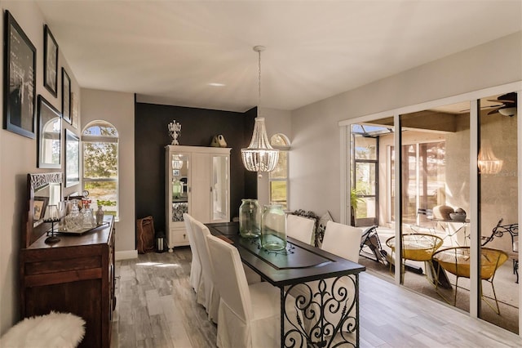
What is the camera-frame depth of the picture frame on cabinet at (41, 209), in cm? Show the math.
Edges: (40, 196), (39, 220)
Actual size across the view ≈ 17.4 cm
Size in the image = √((40 − 39)² + (220 − 196)²) = 24 px
Focal length ≈ 300 px
Depth = focal length × actual size ÷ size in the image = 300 × 17.4 ÷ 24 = 217.5 cm
